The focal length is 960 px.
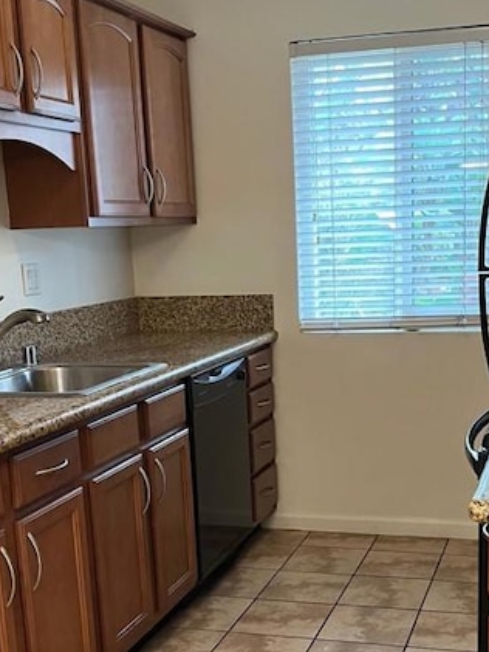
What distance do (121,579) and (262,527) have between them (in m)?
1.58

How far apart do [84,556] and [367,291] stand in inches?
77.1

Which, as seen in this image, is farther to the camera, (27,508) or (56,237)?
(56,237)

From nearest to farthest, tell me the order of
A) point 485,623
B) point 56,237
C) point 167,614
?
point 485,623
point 167,614
point 56,237

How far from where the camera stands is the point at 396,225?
161 inches

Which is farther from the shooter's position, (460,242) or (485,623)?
(460,242)

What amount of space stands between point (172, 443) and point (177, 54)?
181cm

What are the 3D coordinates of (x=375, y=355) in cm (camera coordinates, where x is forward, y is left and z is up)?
(415, -57, -13)

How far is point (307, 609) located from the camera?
11.2 ft

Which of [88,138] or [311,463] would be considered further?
[311,463]

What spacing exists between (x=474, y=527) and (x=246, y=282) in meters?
1.47

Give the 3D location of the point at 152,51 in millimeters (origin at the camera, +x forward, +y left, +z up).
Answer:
(3965, 358, 1070)

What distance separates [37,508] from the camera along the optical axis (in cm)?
244

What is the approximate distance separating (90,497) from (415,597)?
1411mm

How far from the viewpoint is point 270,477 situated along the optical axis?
425 cm

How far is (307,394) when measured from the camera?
14.0 ft

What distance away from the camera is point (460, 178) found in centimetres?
397

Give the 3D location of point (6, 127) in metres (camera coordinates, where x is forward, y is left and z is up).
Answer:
(2.98, 0.70, 0.58)

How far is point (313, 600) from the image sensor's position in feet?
11.5

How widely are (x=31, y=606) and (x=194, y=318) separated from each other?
2.17 meters

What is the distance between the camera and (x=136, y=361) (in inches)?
135

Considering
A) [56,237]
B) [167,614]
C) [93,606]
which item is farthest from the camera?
[56,237]

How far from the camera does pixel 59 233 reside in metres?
3.87
